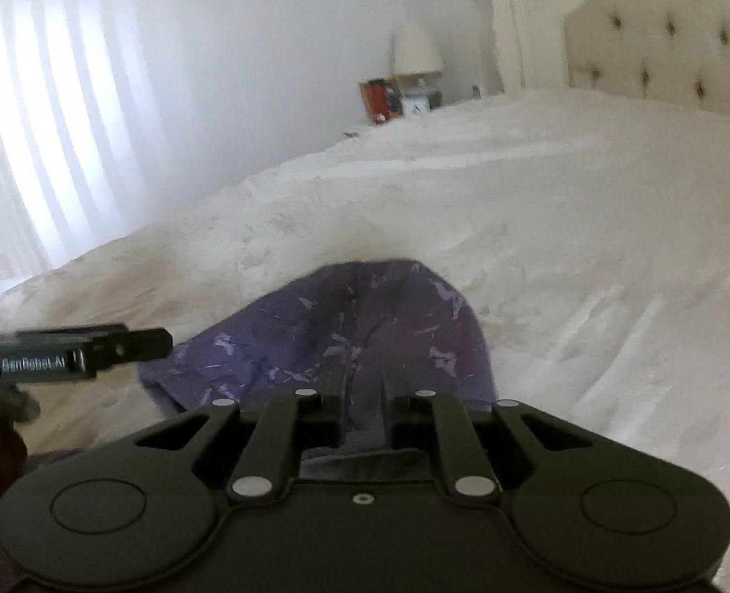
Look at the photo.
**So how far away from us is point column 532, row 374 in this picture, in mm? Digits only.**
168

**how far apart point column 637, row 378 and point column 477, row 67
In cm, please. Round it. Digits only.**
130

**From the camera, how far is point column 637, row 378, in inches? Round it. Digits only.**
6

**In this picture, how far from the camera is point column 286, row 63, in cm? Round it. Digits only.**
117

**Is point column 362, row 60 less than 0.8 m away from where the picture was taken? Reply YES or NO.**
NO

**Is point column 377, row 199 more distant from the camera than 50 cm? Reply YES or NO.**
NO

